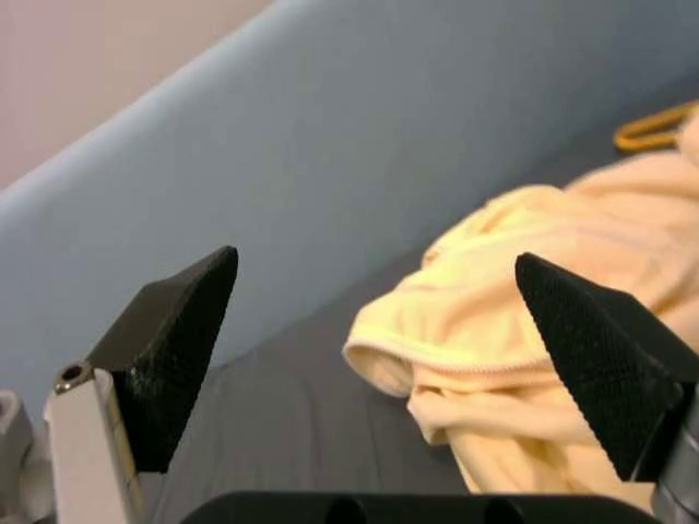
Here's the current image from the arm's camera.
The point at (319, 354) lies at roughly 48 cm from the camera.
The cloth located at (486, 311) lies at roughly 26 cm from the camera.
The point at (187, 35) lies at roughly 64 cm from the camera.
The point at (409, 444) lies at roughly 32 cm from the camera.
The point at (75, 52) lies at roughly 62 cm from the camera.
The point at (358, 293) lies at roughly 56 cm from the camera.
